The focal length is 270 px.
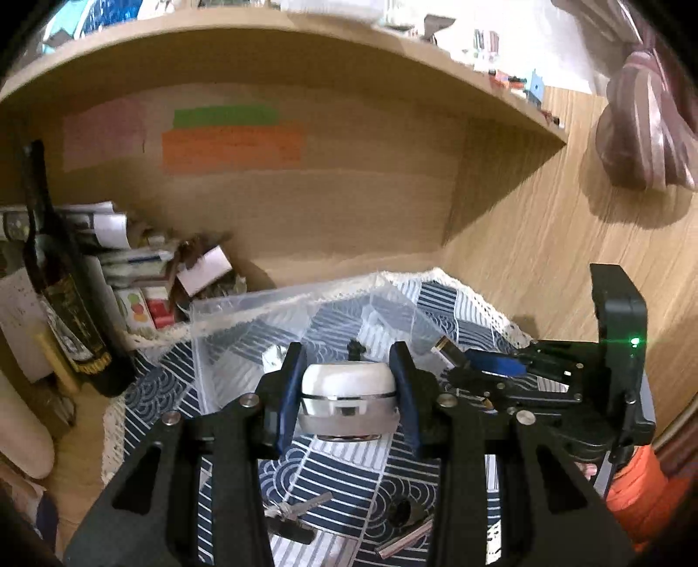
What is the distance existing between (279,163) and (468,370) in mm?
344

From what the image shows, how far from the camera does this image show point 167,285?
0.27 meters

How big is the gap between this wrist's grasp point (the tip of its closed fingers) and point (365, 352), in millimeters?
222

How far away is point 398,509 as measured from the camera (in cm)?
16.9

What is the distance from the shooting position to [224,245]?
37.5 cm

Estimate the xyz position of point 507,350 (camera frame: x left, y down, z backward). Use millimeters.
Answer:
(-259, 111, -374)

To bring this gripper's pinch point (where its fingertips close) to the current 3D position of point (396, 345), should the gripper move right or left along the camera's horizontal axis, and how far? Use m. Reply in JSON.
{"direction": "right", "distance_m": 0.021}

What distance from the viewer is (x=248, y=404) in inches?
2.89

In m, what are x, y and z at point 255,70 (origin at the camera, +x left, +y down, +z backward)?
(0.099, -0.225, -0.205)

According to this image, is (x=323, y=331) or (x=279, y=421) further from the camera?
(x=323, y=331)

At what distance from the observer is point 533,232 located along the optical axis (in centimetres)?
35.2

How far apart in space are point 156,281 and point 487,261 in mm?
520

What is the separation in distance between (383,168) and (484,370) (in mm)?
345

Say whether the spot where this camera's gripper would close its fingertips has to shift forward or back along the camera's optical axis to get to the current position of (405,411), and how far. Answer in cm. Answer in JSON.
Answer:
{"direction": "back", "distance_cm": 4.6}

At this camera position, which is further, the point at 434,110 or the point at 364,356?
the point at 434,110

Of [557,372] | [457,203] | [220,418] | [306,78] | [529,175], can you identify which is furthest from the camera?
[457,203]

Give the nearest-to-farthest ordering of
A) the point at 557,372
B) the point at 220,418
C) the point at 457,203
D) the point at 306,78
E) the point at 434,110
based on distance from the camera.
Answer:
the point at 220,418 < the point at 557,372 < the point at 306,78 < the point at 434,110 < the point at 457,203

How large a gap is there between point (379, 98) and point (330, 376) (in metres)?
0.40

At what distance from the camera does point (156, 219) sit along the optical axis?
303mm

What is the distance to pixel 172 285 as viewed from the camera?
28.9 cm

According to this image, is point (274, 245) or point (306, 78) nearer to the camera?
point (306, 78)

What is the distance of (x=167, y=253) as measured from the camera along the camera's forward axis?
252 mm

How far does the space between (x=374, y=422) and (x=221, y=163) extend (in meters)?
0.36

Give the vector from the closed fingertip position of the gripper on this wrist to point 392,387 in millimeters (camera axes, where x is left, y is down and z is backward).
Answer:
(-17, 6, 33)

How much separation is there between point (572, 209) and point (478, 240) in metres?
0.20

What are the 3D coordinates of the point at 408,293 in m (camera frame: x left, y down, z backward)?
(-0.105, 0.018, -0.463)

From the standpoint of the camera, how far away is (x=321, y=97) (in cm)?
31.2
